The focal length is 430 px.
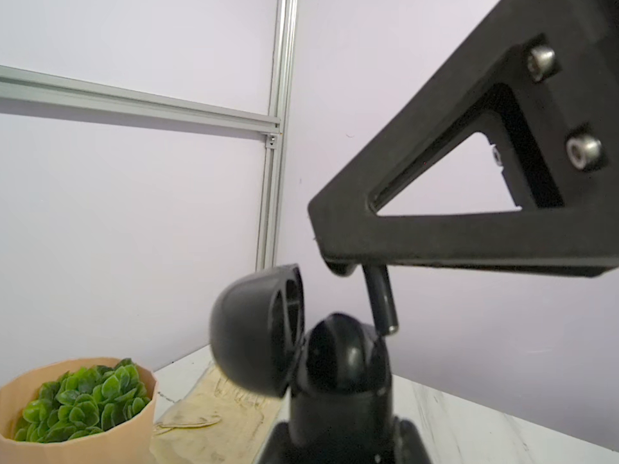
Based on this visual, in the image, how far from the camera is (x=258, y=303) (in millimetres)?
88

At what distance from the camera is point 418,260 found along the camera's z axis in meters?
0.102

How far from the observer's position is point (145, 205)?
67.3cm

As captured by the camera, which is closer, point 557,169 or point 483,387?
point 557,169

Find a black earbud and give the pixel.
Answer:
(381, 305)

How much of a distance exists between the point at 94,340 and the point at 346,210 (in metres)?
0.634

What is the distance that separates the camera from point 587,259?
8.7 cm

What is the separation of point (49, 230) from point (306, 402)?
575mm

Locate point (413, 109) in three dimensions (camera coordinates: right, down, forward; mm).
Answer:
(26, -29, 104)

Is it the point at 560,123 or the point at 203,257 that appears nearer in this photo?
the point at 560,123

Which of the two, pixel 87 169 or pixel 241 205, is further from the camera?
pixel 241 205

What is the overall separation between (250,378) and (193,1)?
0.703 metres

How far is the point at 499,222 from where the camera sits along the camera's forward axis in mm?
95

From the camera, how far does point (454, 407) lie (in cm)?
68.4

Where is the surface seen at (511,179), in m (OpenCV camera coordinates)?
(0.063, -0.016, 0.130)

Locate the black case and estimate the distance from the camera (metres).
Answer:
[342,389], 0.081 metres

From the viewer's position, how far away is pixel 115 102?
1.889ft

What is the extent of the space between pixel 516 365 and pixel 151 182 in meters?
0.658

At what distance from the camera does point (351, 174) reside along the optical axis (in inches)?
4.31
